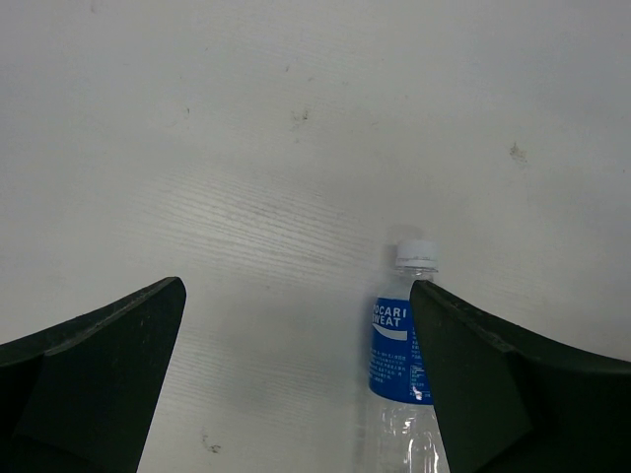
Prompt: Which is the more distant of the surface at [308, 228] and the surface at [377, 366]?
a. the surface at [308, 228] b. the surface at [377, 366]
Response: a

Prompt: If you stretched a string from the surface at [444, 158] straight to the blue-label bottle at [399, 356], how long would it be?
a. 12.1 centimetres b. 17.5 centimetres
Response: b

Prompt: Estimate the distance from the camera to the surface at [393, 329].
a. 26.4 centimetres b. 48.3 centimetres
Response: a

Prompt: Which is closest to the camera between the surface at [444, 158] and the blue-label bottle at [399, 356]?
a. the surface at [444, 158] b. the blue-label bottle at [399, 356]
Response: b

Prompt: Kindly provide the distance between the surface at [308, 228] and the surface at [393, 329].
a. 21.2 centimetres b. 10.5 centimetres
Response: b

